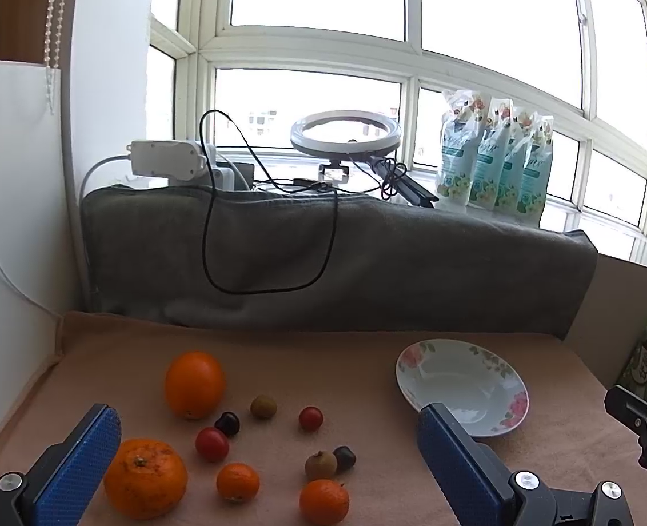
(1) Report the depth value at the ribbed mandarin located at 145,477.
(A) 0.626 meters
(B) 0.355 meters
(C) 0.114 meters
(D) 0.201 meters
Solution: (D) 0.201 meters
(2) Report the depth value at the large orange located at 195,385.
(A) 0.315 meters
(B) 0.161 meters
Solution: (A) 0.315 meters
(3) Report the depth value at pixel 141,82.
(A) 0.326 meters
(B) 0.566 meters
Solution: (B) 0.566 meters
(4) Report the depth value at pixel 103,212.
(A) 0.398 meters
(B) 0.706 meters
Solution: (A) 0.398 meters
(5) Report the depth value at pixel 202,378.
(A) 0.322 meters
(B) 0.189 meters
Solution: (A) 0.322 meters
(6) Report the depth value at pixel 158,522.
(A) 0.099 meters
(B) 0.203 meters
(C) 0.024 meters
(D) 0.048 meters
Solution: (B) 0.203 meters
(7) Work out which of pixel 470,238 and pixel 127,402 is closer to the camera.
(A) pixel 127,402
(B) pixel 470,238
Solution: (A) pixel 127,402
